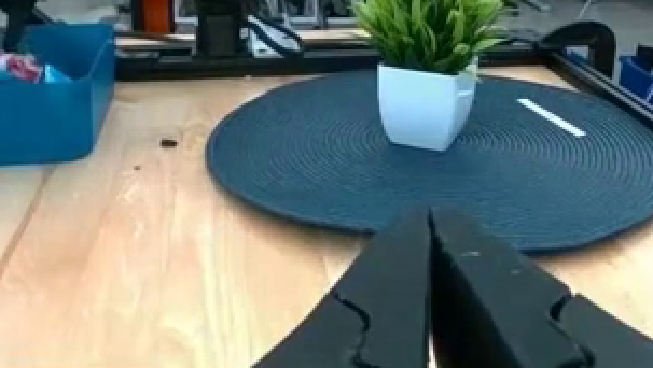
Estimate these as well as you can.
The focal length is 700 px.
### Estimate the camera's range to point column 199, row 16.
732 millimetres

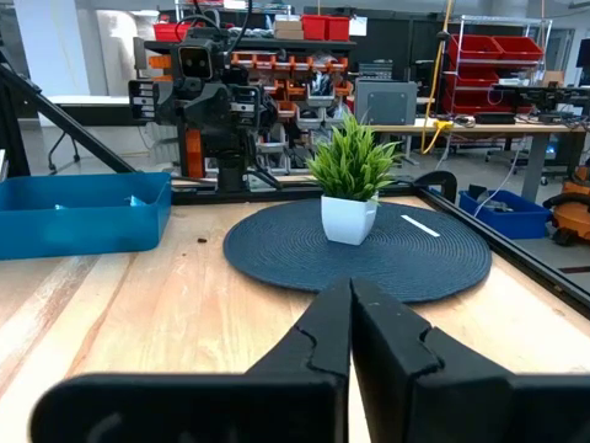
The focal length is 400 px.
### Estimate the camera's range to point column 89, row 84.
4397 millimetres

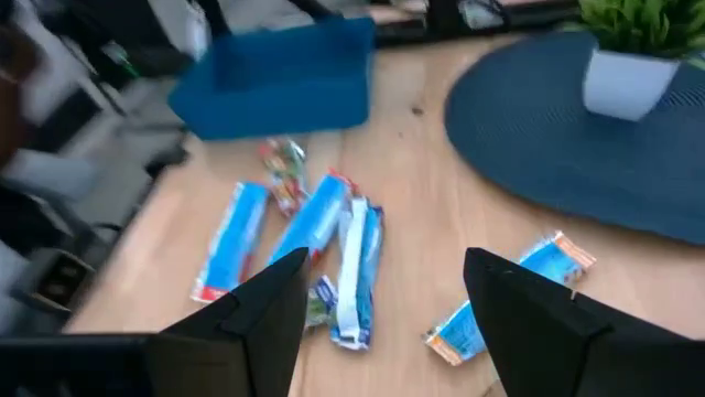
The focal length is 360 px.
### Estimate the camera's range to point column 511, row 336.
81 millimetres

